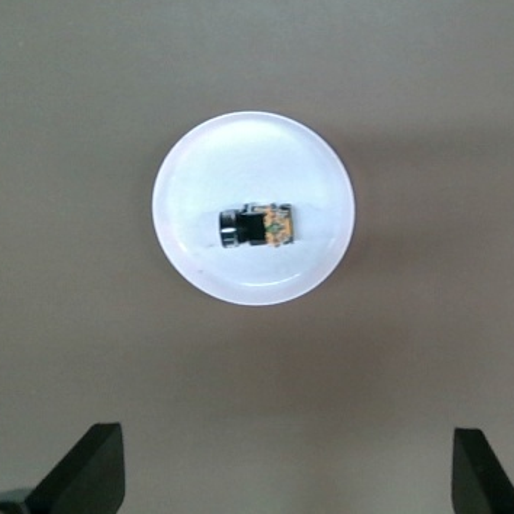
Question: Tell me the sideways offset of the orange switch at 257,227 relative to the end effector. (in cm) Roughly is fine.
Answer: Left 5 cm

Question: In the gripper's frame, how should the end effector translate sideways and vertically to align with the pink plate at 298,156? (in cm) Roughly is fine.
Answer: Left 1 cm, then up 9 cm

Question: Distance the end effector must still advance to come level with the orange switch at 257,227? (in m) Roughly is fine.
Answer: 0.35 m

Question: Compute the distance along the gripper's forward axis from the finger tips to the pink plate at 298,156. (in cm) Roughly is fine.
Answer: 36 cm

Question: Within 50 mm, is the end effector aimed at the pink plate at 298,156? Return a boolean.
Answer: False

